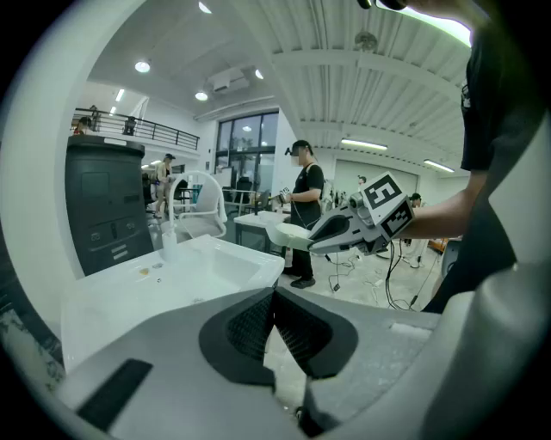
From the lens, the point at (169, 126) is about 14 feet away.
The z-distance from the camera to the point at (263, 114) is 16 feet.
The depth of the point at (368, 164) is 13 feet.
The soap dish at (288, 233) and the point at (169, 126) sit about 25 feet from each other.
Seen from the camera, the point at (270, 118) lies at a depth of 16 feet.
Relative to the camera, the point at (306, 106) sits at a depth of 7 feet.
